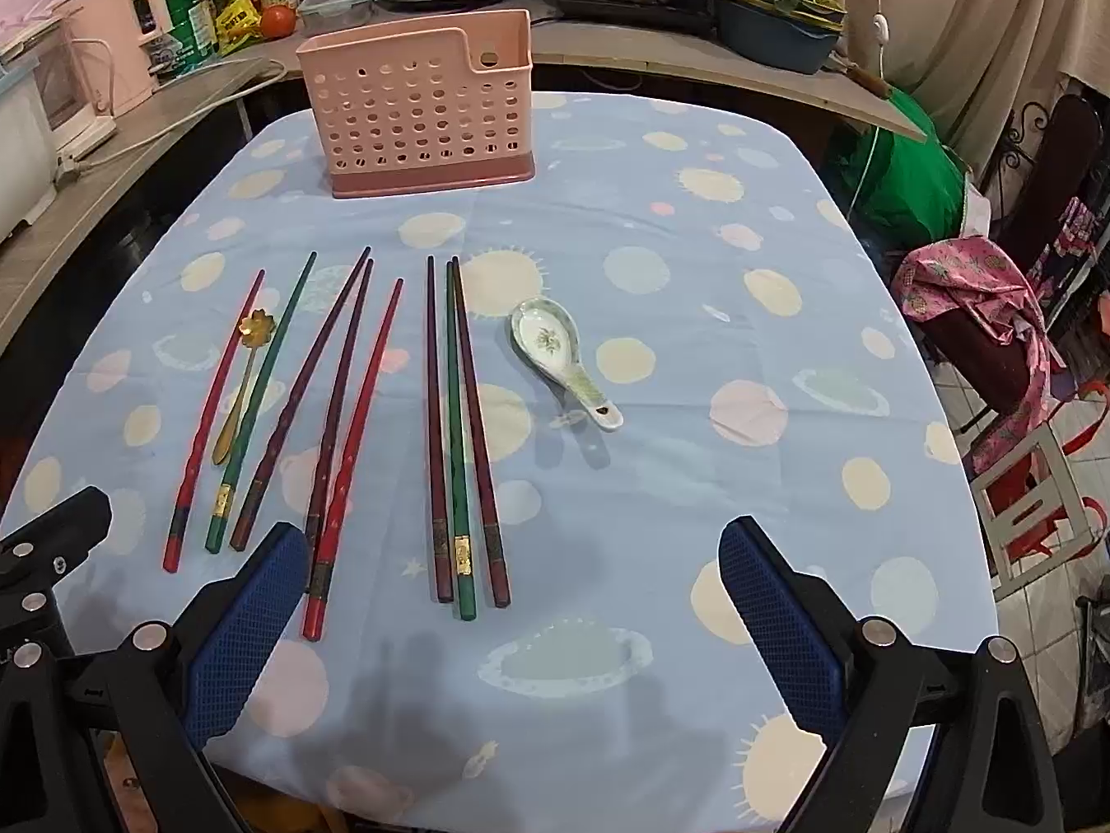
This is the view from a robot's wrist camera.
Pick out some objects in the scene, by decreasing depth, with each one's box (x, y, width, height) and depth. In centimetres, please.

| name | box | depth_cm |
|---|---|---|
| red tomato | [260, 4, 36, 36] | 71.9 |
| green plastic bag | [832, 90, 132, 161] | 69.3 |
| pink plastic basket | [297, 9, 237, 188] | 35.6 |
| gold metal spoon | [212, 310, 63, 156] | 31.6 |
| white ceramic spoon | [510, 297, 113, 135] | 31.1 |
| red chopstick | [231, 246, 140, 304] | 25.5 |
| green chopstick | [206, 251, 111, 303] | 24.6 |
| red chopstick | [304, 260, 70, 294] | 24.5 |
| red chopstick | [303, 278, 100, 363] | 23.0 |
| red chopstick | [425, 256, 29, 347] | 22.9 |
| green chopstick | [445, 262, 32, 358] | 22.8 |
| red chopstick | [452, 256, 59, 352] | 22.5 |
| red chopstick | [162, 269, 103, 304] | 22.2 |

